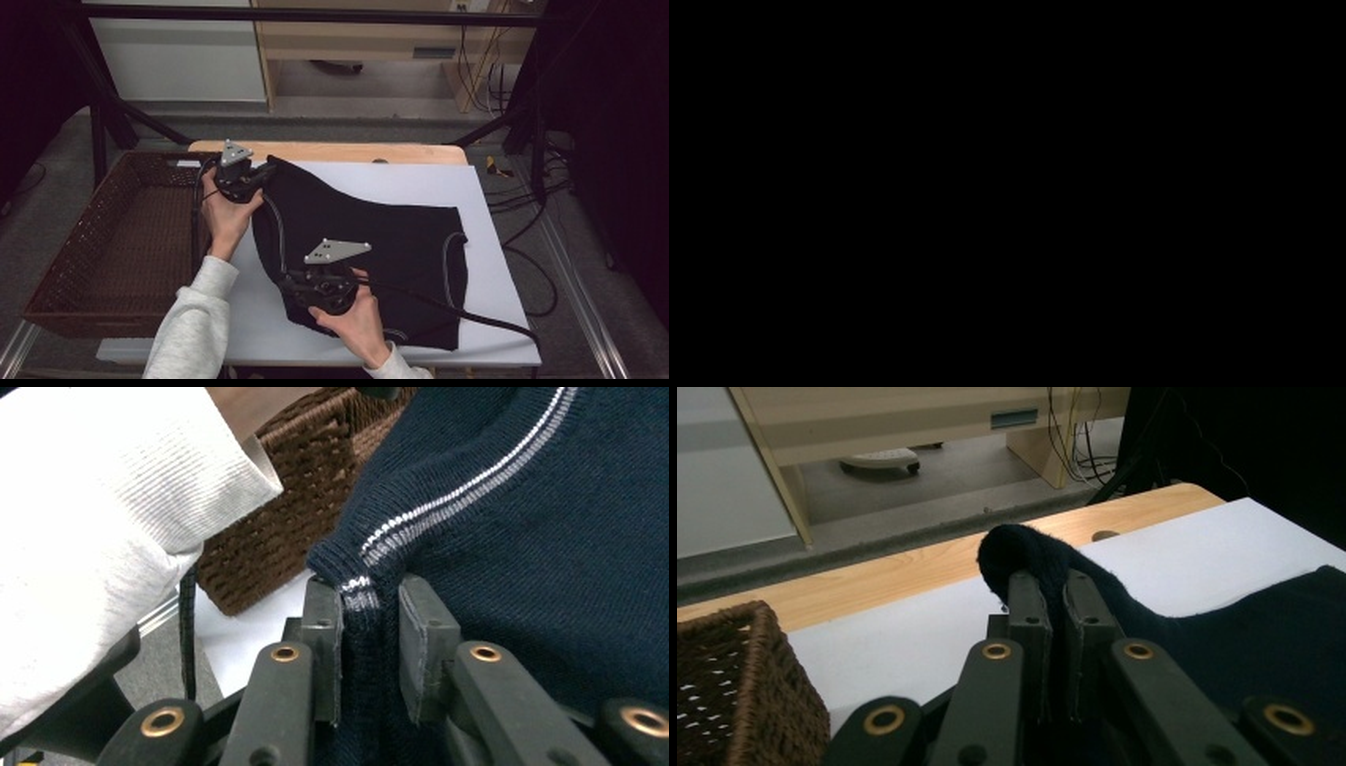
between the striped hem at (358, 596) and the spot at (245, 665) which is further from camera
Answer:
the spot at (245, 665)
What is the true 3D distance from the spot at (393, 575) to the spot at (447, 697)? Round it. Say it as you would aloud.
Answer:
three centimetres
how far away is the striped hem at (358, 596) from the spot at (245, 665)
Round it. Say it as you would aloud.
Answer:
twenty centimetres
How far does the camera sit from the spot at (439, 546)? Round it. Say it as you would aloud.
Answer:
ten centimetres
Does the spot at (474, 530) sit beyond the 20 centimetres mark from the camera? Reply YES or NO.
Answer:
NO
Would the spot at (286, 438) be farther from the viewpoint than the spot at (393, 575)? Reply YES or NO.
Answer:
YES
distance camera the spot at (398, 614)
Round it. Say it as you would aloud.
Answer:
nine centimetres
